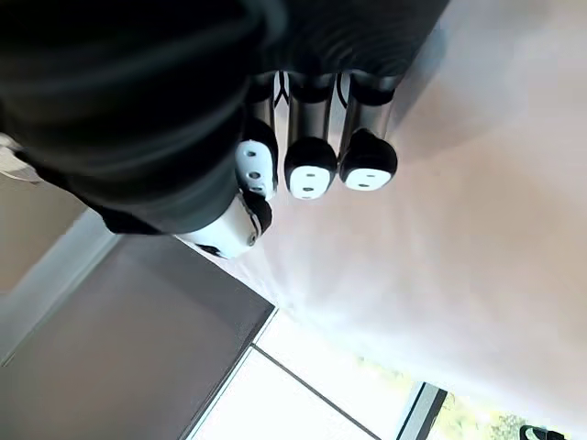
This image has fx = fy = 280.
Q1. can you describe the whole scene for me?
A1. a black robot hand with white-tipped fingers reaches in from the top left, over a big, smooth, pale surface. below the edge of that surface there's a grey-brown area on the left and some very bright panels along the bottom. the view is tilted, and there's a bit of greenery showing near the bottom right.

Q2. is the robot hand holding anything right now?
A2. nothing that i can see

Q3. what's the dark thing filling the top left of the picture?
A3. part of the black robot hand

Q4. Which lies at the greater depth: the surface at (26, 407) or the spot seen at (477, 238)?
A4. The surface at (26, 407).

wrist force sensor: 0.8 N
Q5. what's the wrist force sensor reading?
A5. 0.8 N

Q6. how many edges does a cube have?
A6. a cube has 12 edges.

